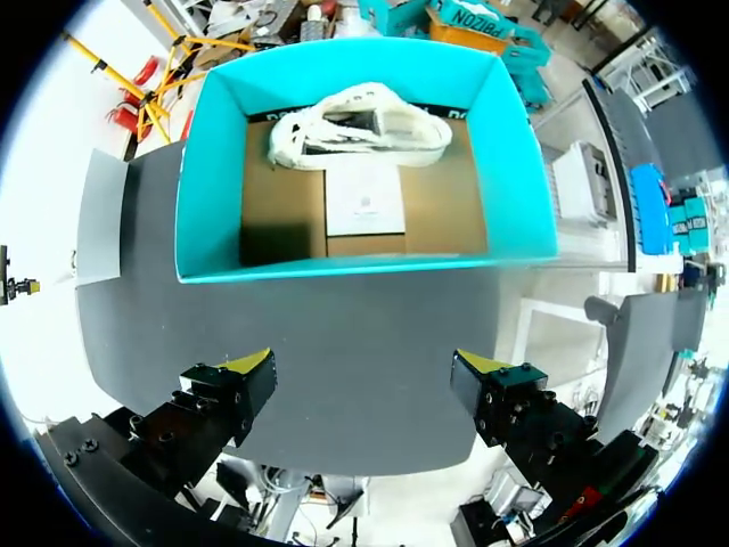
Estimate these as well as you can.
Query: How far is the spot at 463,393 from where the picture was taken? Roughly is fine.
Result: 4 inches or so.
Query: Estimate the distance from the camera to the spot at 365,473. Roughly is fine.
Result: Estimated at 14 inches.
Query: is the paper sheet located at 366,203 further away than 6 inches from cam
True or false?
Result: True.
Query: What distance separates the spot at 392,136 from the camera? Roughly is fine.
Result: That's 11 inches.
Query: Judging from the image, how far is the spot at 379,226 from the spot at 365,473? Roughly is fine.
Result: Approximately 19 inches.
